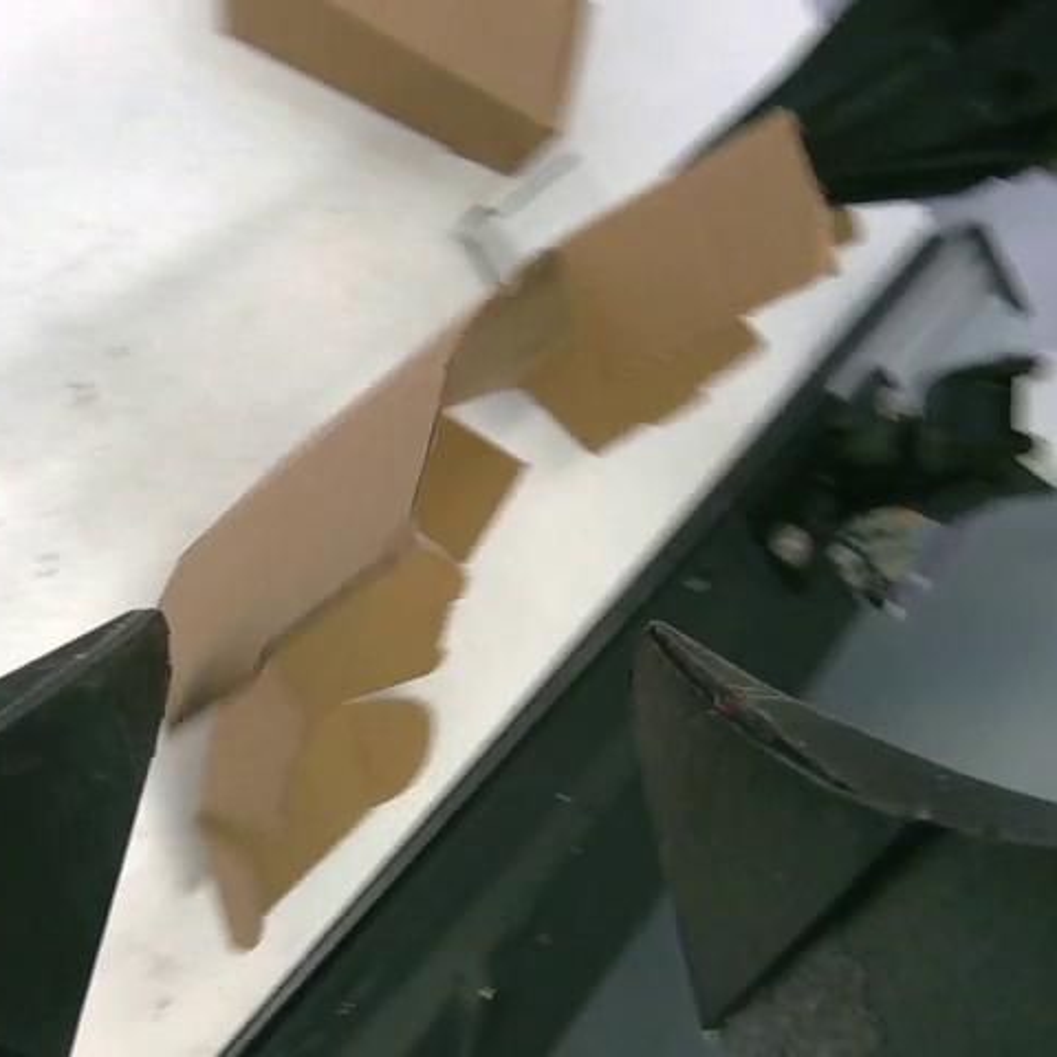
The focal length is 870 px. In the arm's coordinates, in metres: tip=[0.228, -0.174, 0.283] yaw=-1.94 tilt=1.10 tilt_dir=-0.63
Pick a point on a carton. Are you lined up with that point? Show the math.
Carton: at (419, 56)
Spot straight below the gripper: (145, 652)
Offset right in the image ≈ 0.106 m
Offset up in the image ≈ 0.296 m
Image right, in the arm's axes = (cos(yaw), sin(yaw)) = (cos(-1.94), sin(-1.94)) = (-0.361, -0.933)
Image up, in the arm's axes = (-sin(yaw), cos(yaw)) = (0.933, -0.361)
Move = offset right × image right + offset up × image up = 0.106 × (-0.361, -0.933) + 0.296 × (0.933, -0.361) = (0.238, -0.206) m
Target = tip + move = (0.228, -0.174) + (0.238, -0.206) = (0.466, -0.380) m
Length of the move = √(0.238² + (-0.206)²) = 0.315 m
Lined up (within 0.02 m)? 0.315 ≥ 0.02, so no
